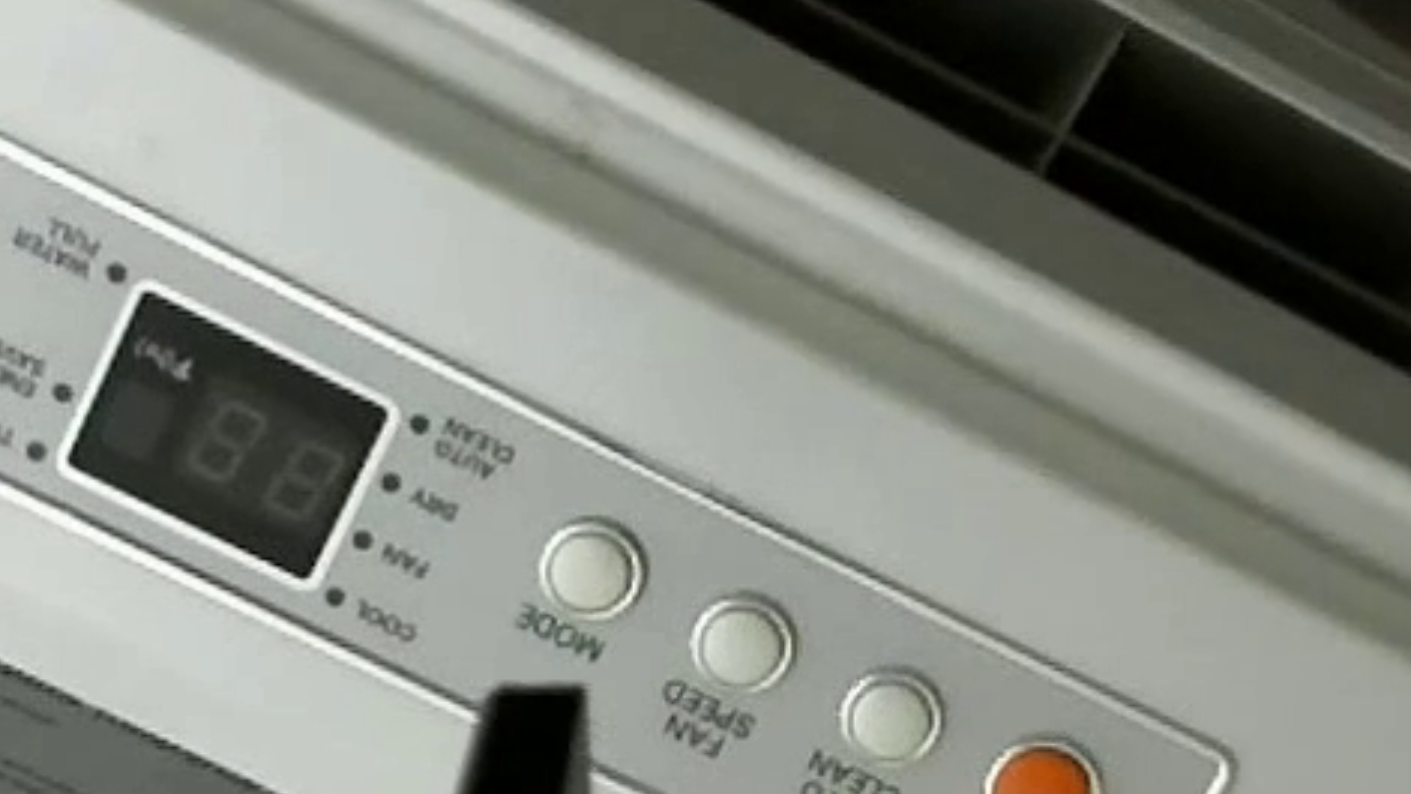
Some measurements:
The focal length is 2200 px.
To centre the display in the next shot, should the wrist yaw left or right?
left
In a per-half count of items, which half's total, left or right, does the display not add to?
right
